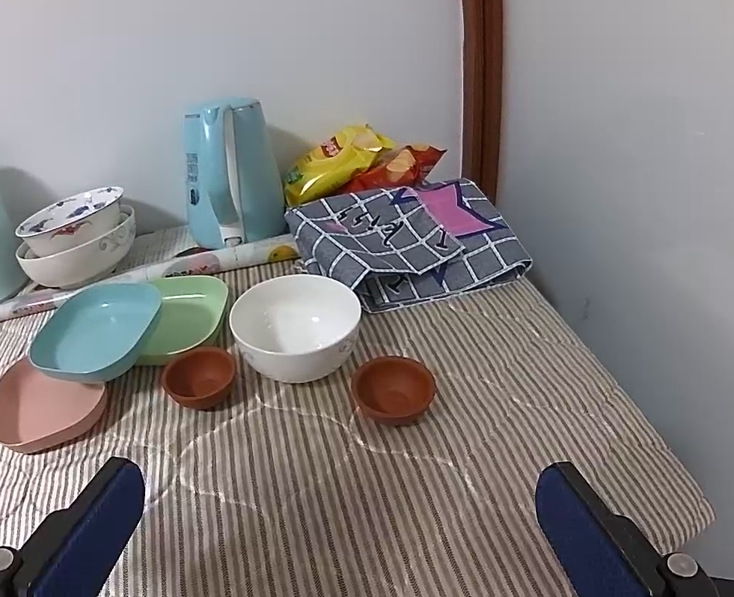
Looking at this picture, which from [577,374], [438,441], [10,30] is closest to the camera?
[438,441]

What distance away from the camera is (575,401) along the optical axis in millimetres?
397

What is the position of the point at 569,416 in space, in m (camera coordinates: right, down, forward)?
(0.186, 0.105, 0.382)

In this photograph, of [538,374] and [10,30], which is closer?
[538,374]

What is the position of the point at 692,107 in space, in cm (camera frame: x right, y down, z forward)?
(33.9, -20.4, 36.1)

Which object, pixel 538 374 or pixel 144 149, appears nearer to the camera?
pixel 538 374

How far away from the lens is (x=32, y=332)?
49.6 cm

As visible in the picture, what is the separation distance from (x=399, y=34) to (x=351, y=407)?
1.979 ft

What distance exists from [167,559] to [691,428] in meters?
0.55

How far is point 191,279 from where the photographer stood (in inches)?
20.78

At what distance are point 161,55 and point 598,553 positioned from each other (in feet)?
2.47

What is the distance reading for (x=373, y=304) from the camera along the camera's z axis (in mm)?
513

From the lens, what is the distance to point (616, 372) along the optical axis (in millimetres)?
572

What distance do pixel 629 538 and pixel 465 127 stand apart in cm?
80.8

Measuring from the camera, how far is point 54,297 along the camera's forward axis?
1.736 feet

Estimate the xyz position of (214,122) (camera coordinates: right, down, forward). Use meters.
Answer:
(-0.177, -0.211, 0.498)

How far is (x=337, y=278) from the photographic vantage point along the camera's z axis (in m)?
0.49

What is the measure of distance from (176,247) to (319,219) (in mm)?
249

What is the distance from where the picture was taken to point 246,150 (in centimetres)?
57.1

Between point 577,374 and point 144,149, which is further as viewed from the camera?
point 144,149

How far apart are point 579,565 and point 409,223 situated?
1.716 ft

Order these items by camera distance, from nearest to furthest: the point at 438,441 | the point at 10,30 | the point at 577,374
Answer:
1. the point at 438,441
2. the point at 577,374
3. the point at 10,30

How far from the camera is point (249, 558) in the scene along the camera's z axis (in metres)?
0.28
